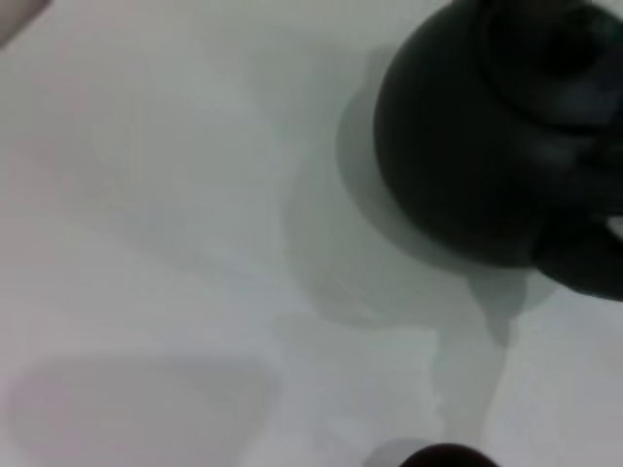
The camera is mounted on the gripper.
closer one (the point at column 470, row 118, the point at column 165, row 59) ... the point at column 470, row 118
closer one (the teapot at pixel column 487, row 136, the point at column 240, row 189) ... the teapot at pixel column 487, row 136
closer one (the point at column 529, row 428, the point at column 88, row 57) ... the point at column 529, row 428
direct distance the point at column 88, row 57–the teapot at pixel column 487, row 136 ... 22 centimetres
